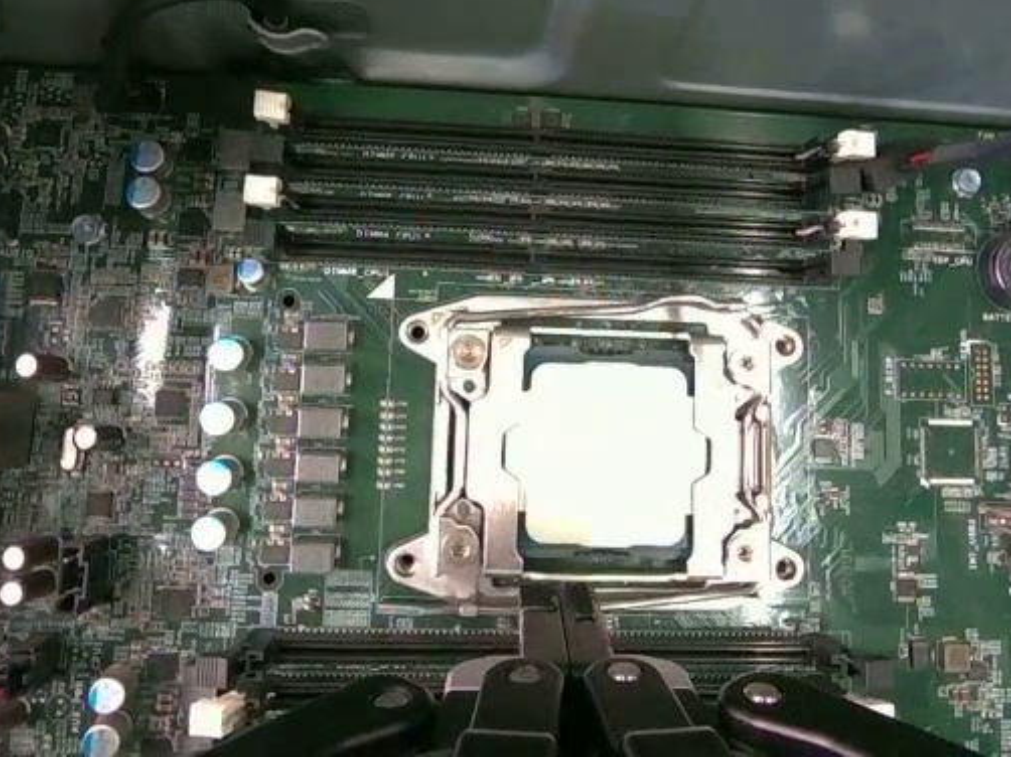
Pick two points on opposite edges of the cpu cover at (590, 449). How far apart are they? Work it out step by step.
Real span ≈ 8.3 cm
Opposite edges: (431, 448), (769, 451)
Span in the image = √((769 - 431)² + (451 - 448)²) = 338 px
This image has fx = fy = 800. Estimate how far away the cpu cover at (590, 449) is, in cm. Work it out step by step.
Depth = focal length · real span / span in the image = 800 · 8.3 / 338 = 19.6 cm
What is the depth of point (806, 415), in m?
0.204
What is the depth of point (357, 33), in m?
0.189
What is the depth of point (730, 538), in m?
0.193
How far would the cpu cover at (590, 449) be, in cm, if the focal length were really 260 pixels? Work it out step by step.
Depth = focal length · real span / span in the image = 260 · 8.3 / 338 = 6.4 cm
